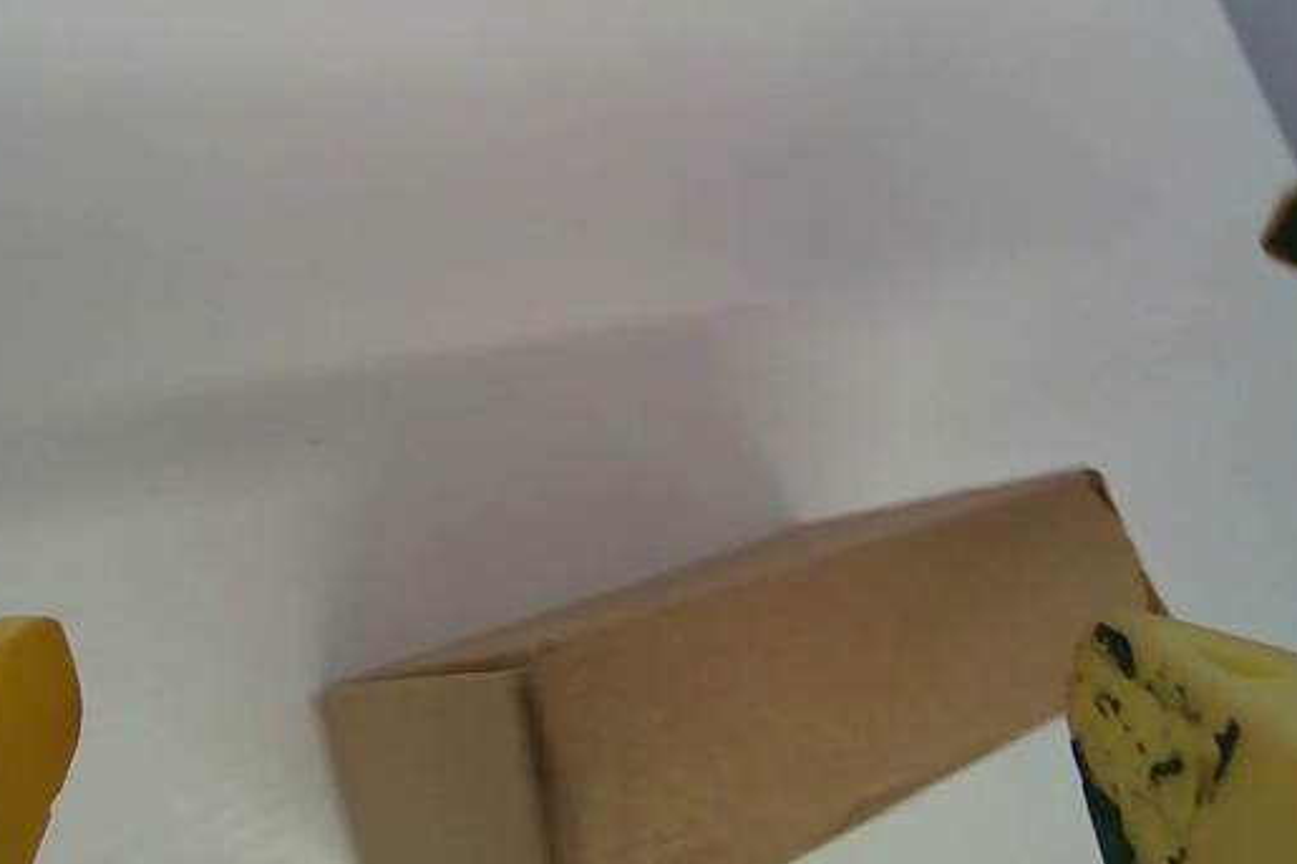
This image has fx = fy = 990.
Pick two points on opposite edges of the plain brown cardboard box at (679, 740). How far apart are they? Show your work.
Actual span ~ 17.9 cm
Edges: (355, 850), (1147, 582)
Span in the image = sqrt((1147 - 355)**2 + (850 - 582)**2) = 836 px
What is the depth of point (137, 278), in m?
0.229
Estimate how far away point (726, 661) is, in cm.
15.5
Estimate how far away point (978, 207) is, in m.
0.401
